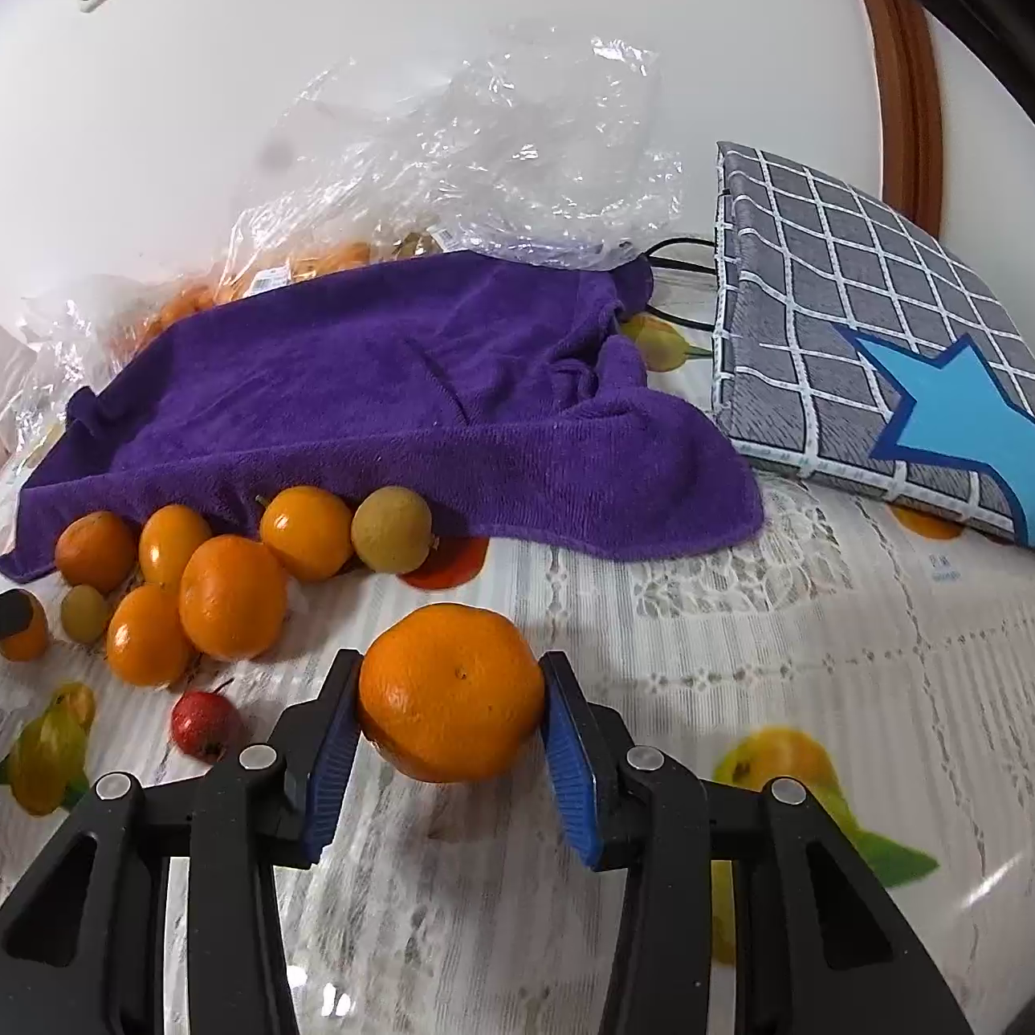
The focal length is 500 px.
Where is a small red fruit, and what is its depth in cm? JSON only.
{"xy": [205, 724], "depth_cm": 12.1}
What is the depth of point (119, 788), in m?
0.060
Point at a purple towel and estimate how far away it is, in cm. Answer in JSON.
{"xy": [378, 401], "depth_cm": 23.4}
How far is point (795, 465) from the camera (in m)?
0.148
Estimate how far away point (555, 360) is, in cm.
21.2
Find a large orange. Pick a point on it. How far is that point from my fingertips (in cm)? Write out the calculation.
Where the fingertips would meet: at (454, 674), depth ≈ 12.9 cm
Large orange: at (452, 692), depth ≈ 9.6 cm
Forward = object depth - fingertip depth = 9.6 - 12.9 = -3.3 cm
Right of the fingertips ≈ -0.1 cm
Down from the fingertips ≈ -0.6 cm
Total distance = √(forward² + right² + down²) = √((-3.3)² + (-0.1)² + (-0.6)²) = 3.4 cm
